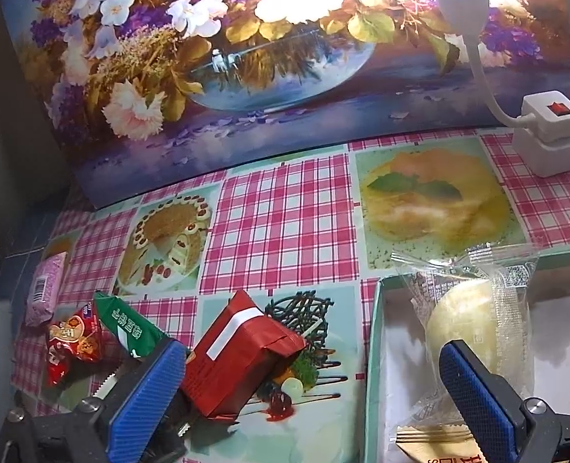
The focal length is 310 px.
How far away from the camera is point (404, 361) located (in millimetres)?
151

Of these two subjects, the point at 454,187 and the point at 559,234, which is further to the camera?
the point at 454,187

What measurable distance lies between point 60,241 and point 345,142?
0.44m

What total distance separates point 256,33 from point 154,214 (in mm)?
212

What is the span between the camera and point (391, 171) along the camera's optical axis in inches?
9.23

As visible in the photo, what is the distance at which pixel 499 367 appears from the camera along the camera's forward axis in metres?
0.09

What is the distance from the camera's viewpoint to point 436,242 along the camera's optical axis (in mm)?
187

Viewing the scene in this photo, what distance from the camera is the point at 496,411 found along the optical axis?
0.06 metres

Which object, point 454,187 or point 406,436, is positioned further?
point 454,187

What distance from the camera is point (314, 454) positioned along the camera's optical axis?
0.14 metres

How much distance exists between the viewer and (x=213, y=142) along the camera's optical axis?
0.966 feet

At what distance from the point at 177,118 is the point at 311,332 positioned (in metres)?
0.24

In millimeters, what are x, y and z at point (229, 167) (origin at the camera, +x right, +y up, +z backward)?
(-58, 67, -313)

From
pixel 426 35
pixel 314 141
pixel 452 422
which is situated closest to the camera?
pixel 452 422

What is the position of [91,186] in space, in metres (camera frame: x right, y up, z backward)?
(-0.269, 0.065, -0.361)

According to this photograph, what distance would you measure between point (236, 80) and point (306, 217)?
13.9 cm

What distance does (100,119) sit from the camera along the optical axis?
0.956ft
